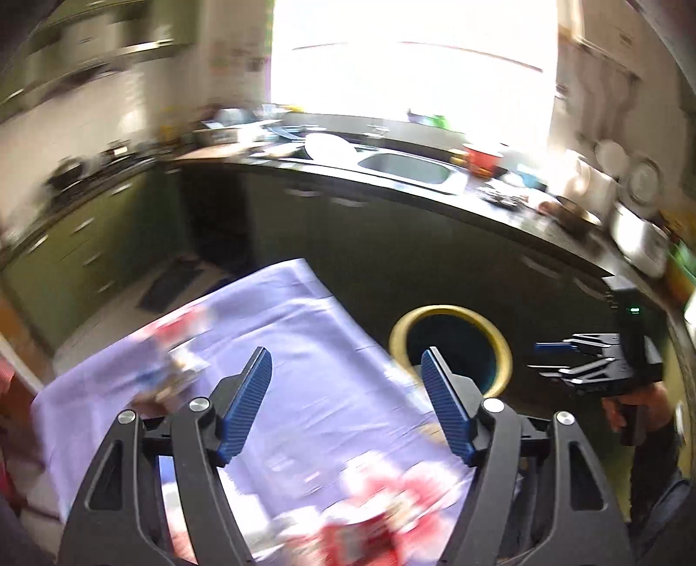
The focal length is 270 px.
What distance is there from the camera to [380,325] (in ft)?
3.54

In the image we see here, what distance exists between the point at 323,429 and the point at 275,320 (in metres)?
0.20

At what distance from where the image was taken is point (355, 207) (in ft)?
2.67

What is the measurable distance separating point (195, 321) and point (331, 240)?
2.050ft

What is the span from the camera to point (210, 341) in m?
0.39

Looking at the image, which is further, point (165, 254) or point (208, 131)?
point (165, 254)

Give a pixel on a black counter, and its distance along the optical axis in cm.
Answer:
[435,196], 68.3 cm

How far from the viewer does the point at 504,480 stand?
44 mm

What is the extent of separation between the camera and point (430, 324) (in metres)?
0.54

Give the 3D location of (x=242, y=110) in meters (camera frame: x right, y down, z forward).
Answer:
(-0.645, -1.101, 1.330)

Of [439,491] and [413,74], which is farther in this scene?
[413,74]

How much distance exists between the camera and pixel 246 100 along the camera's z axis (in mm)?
1326

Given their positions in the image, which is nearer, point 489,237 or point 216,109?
point 489,237

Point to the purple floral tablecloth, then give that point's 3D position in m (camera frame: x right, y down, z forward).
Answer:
[305,357], at (-0.059, 0.106, 0.382)

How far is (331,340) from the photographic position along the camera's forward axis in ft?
1.33

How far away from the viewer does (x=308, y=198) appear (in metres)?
0.88

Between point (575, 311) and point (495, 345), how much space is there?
16.83 inches

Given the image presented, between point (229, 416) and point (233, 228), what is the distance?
128.8 centimetres

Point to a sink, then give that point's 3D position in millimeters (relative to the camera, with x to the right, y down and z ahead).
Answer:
[409, 168], at (271, -495, 1032)

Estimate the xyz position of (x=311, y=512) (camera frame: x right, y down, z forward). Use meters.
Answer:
(-0.038, 0.251, 0.217)
